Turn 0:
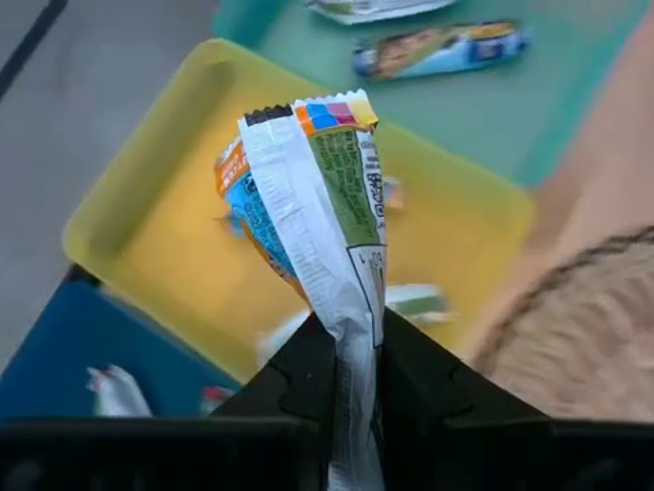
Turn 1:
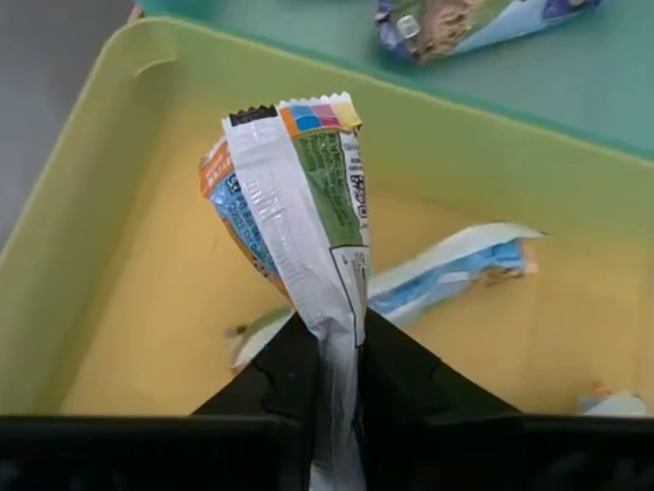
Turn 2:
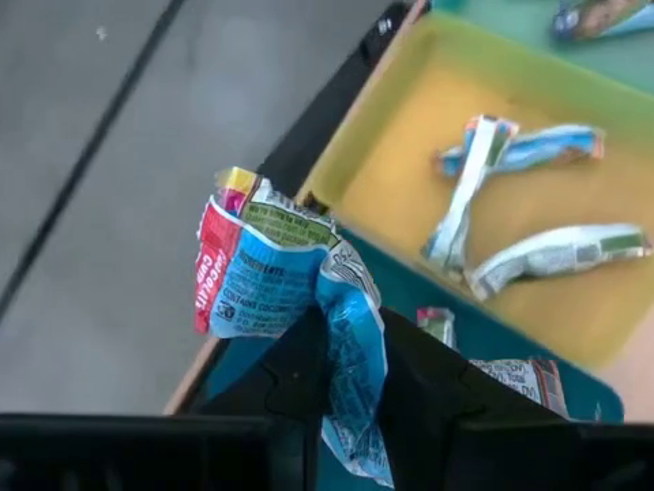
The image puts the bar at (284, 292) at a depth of 10.5 centimeters.
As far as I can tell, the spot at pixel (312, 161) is 44.1 centimeters from the camera.
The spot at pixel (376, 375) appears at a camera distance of 8.6 centimeters.
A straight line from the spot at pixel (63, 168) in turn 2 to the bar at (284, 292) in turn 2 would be 174.5 centimeters long.
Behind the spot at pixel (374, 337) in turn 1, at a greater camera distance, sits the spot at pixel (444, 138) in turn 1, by 8.0 centimeters.
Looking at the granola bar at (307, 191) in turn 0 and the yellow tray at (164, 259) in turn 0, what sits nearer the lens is the granola bar.
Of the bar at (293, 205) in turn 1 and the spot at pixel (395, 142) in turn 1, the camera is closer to the bar at (293, 205) in turn 1.
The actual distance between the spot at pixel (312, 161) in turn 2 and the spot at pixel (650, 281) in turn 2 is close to 30.2 centimeters.
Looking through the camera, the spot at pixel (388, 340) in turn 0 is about 8.3 centimeters away.
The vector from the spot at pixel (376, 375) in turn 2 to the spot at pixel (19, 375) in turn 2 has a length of 176.9 centimeters.
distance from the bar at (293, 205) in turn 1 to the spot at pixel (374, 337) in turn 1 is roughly 3.0 centimeters
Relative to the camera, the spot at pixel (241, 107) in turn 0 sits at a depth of 36.1 centimeters.
